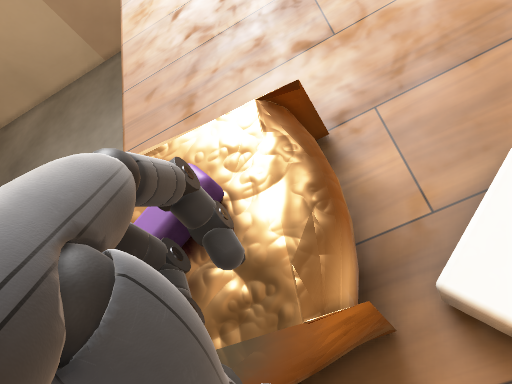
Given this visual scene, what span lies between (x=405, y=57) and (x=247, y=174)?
0.507 feet

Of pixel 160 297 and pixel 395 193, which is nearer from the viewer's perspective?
pixel 160 297

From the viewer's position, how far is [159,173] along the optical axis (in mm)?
151

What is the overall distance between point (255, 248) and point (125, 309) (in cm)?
13.1

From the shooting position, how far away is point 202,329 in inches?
3.79

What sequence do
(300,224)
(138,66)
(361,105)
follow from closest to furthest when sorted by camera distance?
1. (300,224)
2. (361,105)
3. (138,66)

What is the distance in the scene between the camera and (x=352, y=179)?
0.27 m

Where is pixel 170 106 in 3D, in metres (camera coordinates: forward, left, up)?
(0.403, 0.082, 0.082)

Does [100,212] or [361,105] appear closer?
[100,212]

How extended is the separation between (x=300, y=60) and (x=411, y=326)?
0.23m

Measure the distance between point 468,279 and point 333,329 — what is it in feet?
0.22

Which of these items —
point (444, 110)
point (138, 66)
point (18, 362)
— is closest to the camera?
point (18, 362)

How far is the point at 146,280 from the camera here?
88mm

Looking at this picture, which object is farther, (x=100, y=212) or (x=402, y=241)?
(x=402, y=241)

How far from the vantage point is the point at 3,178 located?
6.979 feet

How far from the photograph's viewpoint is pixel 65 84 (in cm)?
228.1

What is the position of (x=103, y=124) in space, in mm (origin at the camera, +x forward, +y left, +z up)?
(1932, 700, 310)

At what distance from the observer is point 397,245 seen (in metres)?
0.24

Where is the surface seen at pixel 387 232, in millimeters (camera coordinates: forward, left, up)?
(245, -77, -24)

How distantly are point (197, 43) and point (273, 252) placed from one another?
0.988ft

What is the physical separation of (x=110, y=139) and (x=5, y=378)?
190.4 cm

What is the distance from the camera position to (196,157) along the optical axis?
10.29 inches

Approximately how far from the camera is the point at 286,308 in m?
0.19
